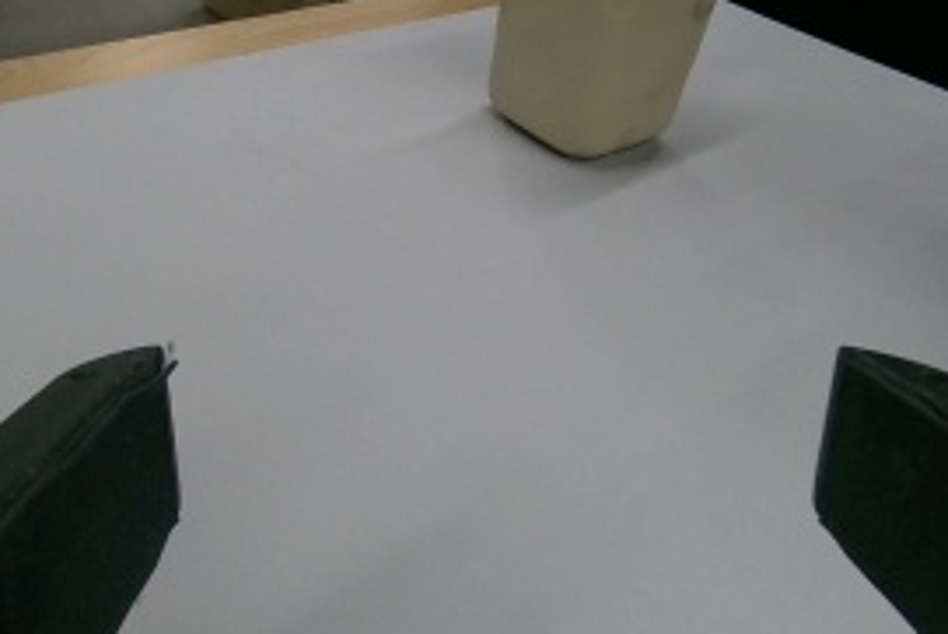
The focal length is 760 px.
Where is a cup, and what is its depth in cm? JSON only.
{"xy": [603, 33], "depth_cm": 33.2}
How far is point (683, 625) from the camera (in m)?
0.200
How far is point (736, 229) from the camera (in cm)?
34.9
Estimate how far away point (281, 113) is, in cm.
38.7
